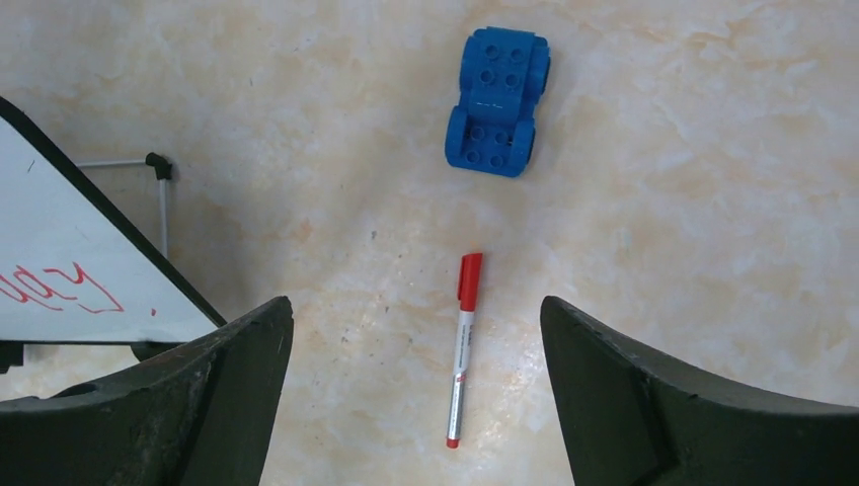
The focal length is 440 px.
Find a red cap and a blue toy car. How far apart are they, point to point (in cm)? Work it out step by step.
Red cap: pixel (472, 260), depth ≈ 30.8 cm
Blue toy car: pixel (505, 56), depth ≈ 27.7 cm
Gap in the image plane ≈ 13.2 cm
Depth gap = 30.8 - 27.7 = 3.1 cm
Total distance = sqrt(gap in the image plane^2 + depth gap^2) = sqrt(13.2^2 + 3.1^2) = 13.6 cm
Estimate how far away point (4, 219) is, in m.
0.225
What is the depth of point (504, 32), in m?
0.281
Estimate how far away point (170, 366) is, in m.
0.086
